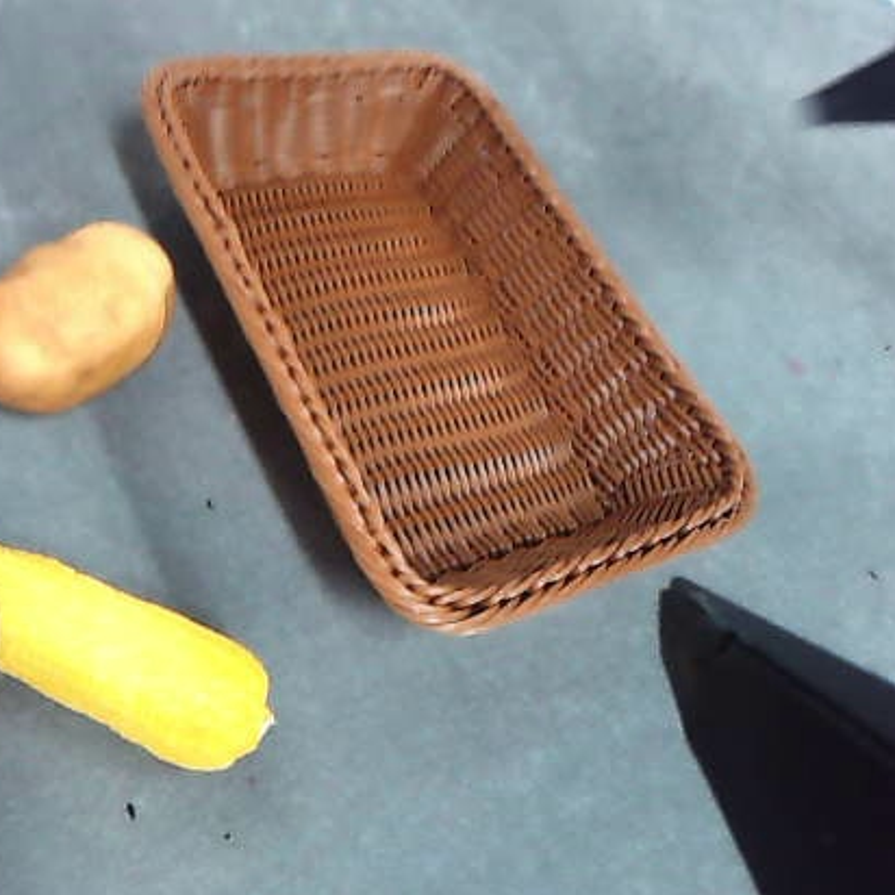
How should the gripper move laterally to line up with the basket near x=511, y=442: to the right or to the left?
right
Can you tell whether the yellow corn is farther from the camera or closer to it than the basket near x=511, y=442?
closer
Relative to the basket near x=511, y=442, tell me if the potato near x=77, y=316 is right or left in the image.
left
Ignoring horizontal offset, is the potato down or up from the yellow corn in the frame?
up
left or right: which way should the yellow corn move to be centred horizontally in the shot?
right
